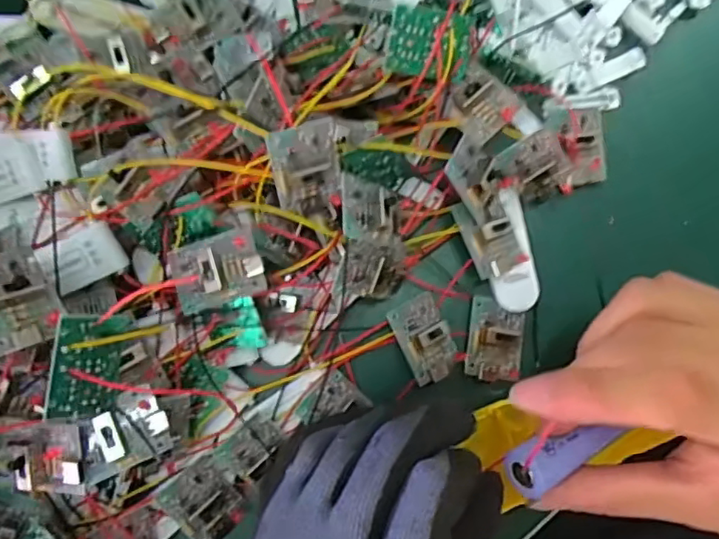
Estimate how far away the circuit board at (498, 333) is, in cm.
26.4
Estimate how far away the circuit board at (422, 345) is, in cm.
25.9
